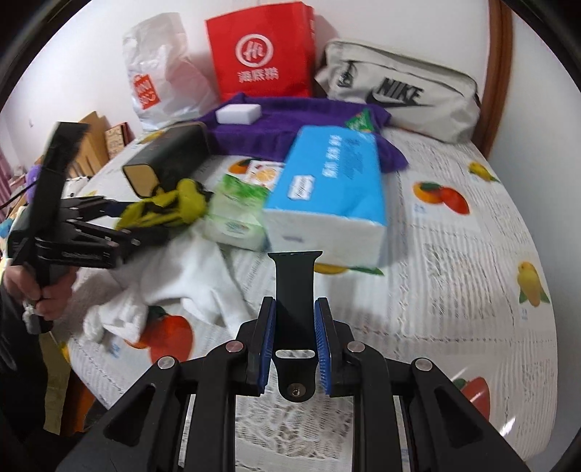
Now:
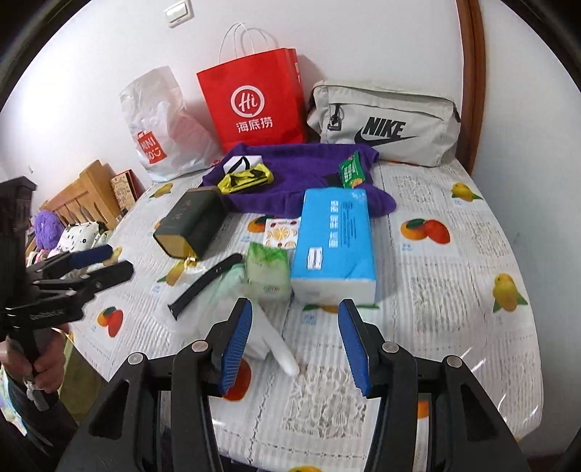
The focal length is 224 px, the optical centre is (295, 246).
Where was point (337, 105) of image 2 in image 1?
[350, 63]
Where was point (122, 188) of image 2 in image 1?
[115, 141]
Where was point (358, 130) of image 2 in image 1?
[370, 90]
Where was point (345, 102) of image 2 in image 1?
[359, 60]
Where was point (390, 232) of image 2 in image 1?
[401, 190]
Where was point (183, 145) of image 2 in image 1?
[179, 90]
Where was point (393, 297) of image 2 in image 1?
[403, 263]
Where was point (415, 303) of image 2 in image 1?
[430, 275]
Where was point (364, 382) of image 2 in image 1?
on the gripper
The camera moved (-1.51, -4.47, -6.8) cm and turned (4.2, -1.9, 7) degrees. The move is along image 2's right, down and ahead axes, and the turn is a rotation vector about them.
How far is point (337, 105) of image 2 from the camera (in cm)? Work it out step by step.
Match in image 1: (350, 63)
Lens distortion: too large to triangulate
Depth: about 41.9 cm
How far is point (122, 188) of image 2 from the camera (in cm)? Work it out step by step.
Match in image 1: (115, 141)
Lens distortion: too large to triangulate
Depth: about 77.9 cm
